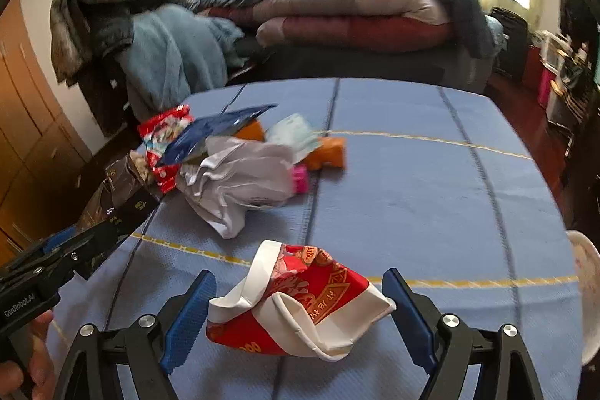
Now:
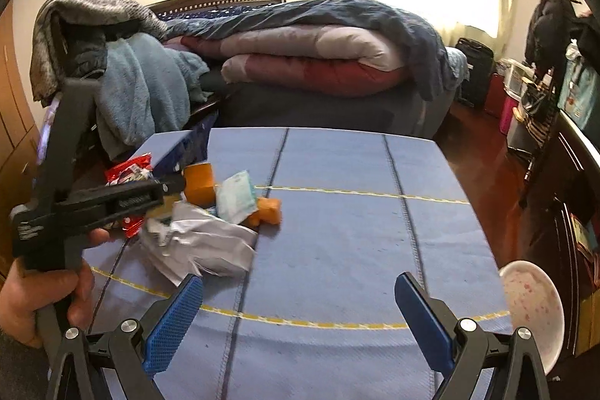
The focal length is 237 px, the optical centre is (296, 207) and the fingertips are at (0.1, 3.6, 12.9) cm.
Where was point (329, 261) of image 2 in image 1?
[405, 208]
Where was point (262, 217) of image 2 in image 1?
[324, 158]
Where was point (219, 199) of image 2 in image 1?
[270, 140]
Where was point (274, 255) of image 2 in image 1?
[341, 202]
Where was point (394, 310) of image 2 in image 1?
[480, 263]
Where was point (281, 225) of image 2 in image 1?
[347, 169]
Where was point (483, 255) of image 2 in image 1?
[554, 214]
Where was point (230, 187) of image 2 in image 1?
[282, 129]
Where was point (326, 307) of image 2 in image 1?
[410, 259]
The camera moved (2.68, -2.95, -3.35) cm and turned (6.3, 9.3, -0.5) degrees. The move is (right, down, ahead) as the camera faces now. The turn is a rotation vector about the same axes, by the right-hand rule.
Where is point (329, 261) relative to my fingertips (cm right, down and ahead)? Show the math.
In image 1: (405, 208)
Lens distortion: too large to triangulate
Estimated depth ≈ 21.5 cm
Right of the camera = (x - centre x) · depth / focal length = (329 - 296) · 21.5 / 237 = 3.0 cm
Down from the camera = (y - centre y) · depth / focal length = (261 - 207) · 21.5 / 237 = 4.9 cm
From the fingertips = (right, down, depth) - fingertips = (3.0, 4.9, 21.5) - (0.1, 3.6, 12.9) = (2.9, 1.3, 8.6) cm
Between the fingers? no
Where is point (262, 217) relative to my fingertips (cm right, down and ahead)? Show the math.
In image 1: (324, 158)
Lens distortion: small
With the camera's turn undone = (324, 158) rotated by (-6.3, -9.3, 0.5) degrees = (286, 185)
Shift in y = 185 - 217 = -32 px
Pixels from centre = 185 - 207 = -22 px
Depth = (focal length · move down - pixels from centre · move ahead) / shift = (237 · (-2.95) - (-22) · (-3.35)) / (-32) = (-699.15 - 73.7) / (-32) = -772.85 / (-32) = 24.2 cm
Right of the camera = (x - centre x) · depth / focal length = (262 - 296) · 24.2 / 237 = -3.5 cm
Down from the camera = (y - centre y) · depth / focal length = (217 - 207) · 24.2 / 237 = 1.0 cm
From the fingertips = (right, down, depth) - fingertips = (-3.5, 1.0, 24.2) - (0.1, 3.6, 12.9) = (-3.6, -2.6, 11.3) cm
Between the fingers? no
